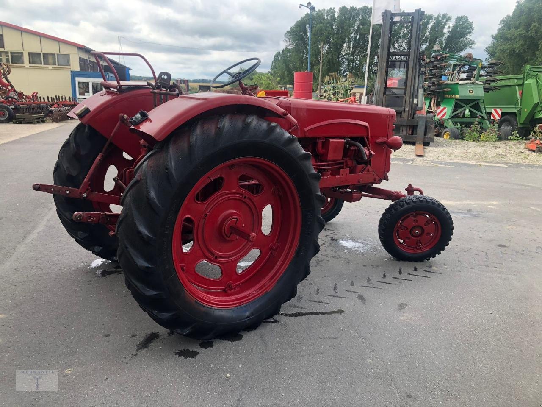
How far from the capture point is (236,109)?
2.26 m

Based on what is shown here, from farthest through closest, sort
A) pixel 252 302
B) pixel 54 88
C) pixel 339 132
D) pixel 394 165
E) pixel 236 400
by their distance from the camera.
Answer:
1. pixel 54 88
2. pixel 394 165
3. pixel 339 132
4. pixel 252 302
5. pixel 236 400

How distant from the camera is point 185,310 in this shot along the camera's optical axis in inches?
82.3

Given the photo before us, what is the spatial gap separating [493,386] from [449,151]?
9932 mm

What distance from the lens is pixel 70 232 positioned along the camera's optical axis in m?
2.95

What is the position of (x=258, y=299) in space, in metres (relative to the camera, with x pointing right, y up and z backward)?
(-0.08, -0.60, -2.43)

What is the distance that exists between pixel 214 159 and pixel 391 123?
228 cm

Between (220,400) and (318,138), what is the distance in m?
2.09

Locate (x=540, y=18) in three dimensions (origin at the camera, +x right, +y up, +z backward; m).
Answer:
(20.52, 14.08, -29.53)

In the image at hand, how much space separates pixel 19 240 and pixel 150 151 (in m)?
2.50

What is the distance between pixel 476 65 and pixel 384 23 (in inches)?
263

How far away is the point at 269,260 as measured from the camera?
266 cm

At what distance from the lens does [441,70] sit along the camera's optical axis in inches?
544

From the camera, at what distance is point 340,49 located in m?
43.4

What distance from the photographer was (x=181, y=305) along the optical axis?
2.07 m

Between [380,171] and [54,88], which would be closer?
[380,171]

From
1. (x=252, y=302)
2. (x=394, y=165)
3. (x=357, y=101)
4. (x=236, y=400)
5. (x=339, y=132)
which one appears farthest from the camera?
(x=357, y=101)

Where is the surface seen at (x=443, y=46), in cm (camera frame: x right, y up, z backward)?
(1969, 1786, -4422)

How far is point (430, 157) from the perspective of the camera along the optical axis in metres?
10.1

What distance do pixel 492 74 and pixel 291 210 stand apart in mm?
16003

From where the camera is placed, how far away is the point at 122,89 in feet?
9.14

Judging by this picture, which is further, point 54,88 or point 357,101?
point 54,88
